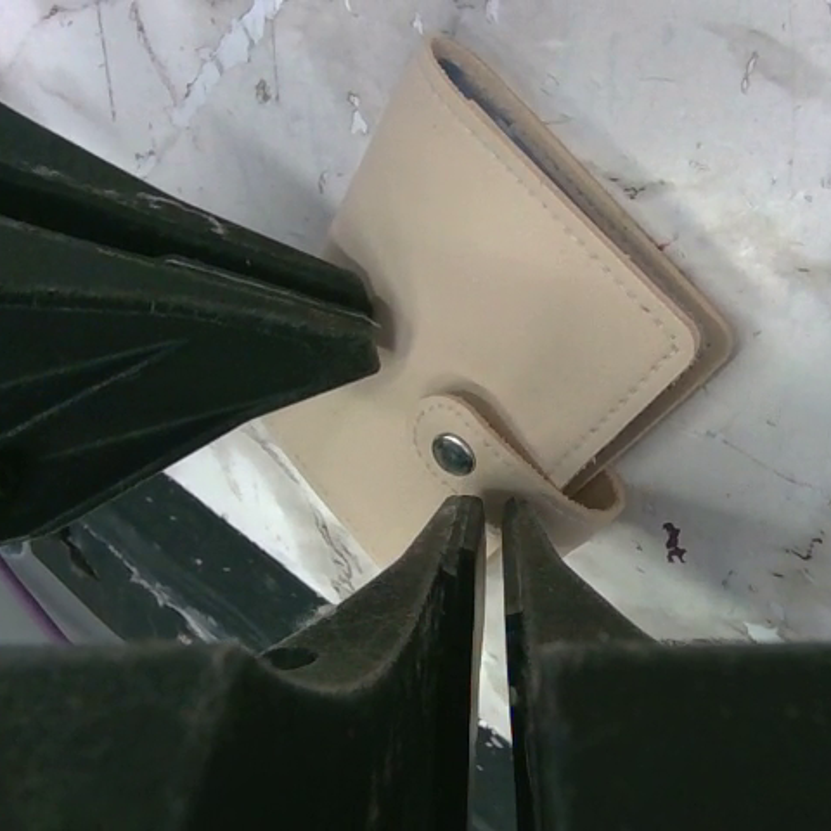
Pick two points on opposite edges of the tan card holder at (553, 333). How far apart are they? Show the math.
True span ≈ 8.4 cm
Opposite edges: (338, 213), (619, 512)
Span in the image = √((619 - 338)² + (512 - 213)²) = 410 px
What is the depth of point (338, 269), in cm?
15.1
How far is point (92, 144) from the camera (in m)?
0.22
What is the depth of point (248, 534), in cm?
25.4
